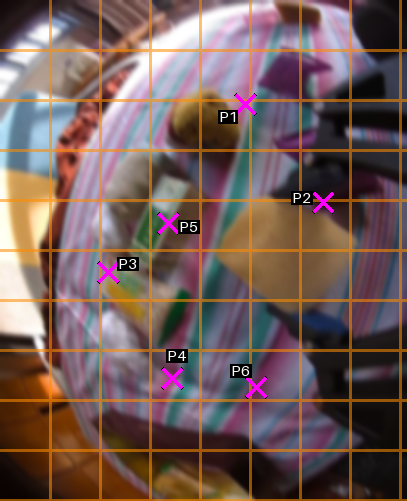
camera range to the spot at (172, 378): 7 in
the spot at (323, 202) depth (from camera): 4 in
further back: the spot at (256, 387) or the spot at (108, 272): The spot at (108, 272)
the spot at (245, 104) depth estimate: 6 in
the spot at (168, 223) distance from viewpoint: 5 in
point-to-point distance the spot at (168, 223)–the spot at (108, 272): 4 in
